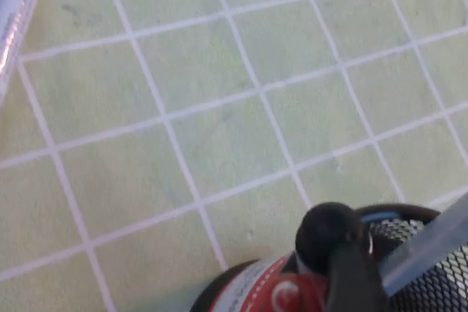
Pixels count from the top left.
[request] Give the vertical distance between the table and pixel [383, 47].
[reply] 0 millimetres
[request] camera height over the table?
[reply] 233 millimetres
